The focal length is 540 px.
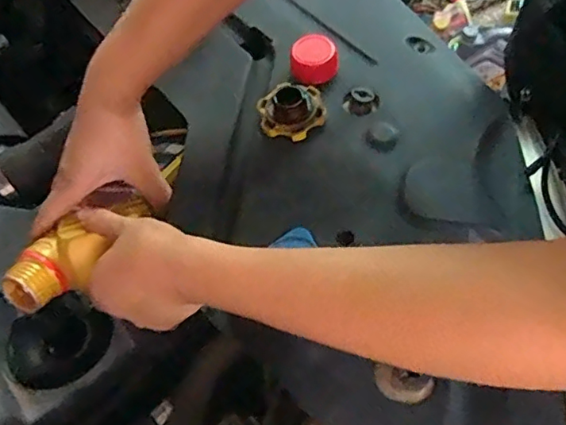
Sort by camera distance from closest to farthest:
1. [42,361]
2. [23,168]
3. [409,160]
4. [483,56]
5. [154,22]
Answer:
[154,22] < [409,160] < [42,361] < [23,168] < [483,56]

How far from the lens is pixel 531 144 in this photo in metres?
0.486

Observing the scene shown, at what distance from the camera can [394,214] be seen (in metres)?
0.438

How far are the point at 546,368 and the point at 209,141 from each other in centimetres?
35.1

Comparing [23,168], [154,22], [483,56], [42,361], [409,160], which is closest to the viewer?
[154,22]

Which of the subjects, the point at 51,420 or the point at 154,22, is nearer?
the point at 154,22

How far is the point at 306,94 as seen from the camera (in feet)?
1.650

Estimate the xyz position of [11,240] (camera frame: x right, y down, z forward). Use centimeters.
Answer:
(-25.6, 2.6, 51.7)

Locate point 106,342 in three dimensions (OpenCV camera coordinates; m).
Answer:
(-0.165, 0.122, 0.514)

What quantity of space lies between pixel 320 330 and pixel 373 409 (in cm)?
7.3

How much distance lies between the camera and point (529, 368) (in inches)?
9.84

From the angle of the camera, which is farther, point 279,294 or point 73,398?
point 73,398

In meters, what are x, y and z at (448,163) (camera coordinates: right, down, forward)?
(0.144, -0.043, 0.468)

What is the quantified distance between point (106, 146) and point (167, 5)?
0.121 metres

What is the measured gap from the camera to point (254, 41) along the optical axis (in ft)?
1.831

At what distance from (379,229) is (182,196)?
0.567 feet

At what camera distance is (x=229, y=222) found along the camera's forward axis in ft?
1.488

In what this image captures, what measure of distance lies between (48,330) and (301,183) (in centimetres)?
28.3

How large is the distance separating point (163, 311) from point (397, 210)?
0.200m

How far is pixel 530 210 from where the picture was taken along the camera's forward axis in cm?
43.7

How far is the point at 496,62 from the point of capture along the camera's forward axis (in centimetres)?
151.0

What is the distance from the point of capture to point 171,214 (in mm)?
464

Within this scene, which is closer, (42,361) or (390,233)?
(390,233)
